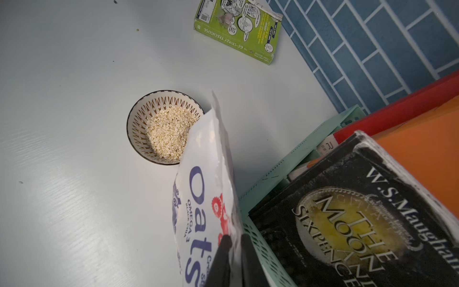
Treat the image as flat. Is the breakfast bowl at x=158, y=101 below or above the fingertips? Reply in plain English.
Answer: The breakfast bowl at x=158, y=101 appears above the fingertips in the image.
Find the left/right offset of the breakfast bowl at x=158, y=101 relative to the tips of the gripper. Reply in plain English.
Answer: The lateral move that lines the hand up with the breakfast bowl at x=158, y=101 is 125 millimetres to the left.
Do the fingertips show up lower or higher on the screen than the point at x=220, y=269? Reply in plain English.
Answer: In the picture, the fingertips appear higher than the point at x=220, y=269.
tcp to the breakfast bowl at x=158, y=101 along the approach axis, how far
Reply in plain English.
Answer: Looking down the gripper's axis, the fingertips are behind the breakfast bowl at x=158, y=101 by 212 millimetres.
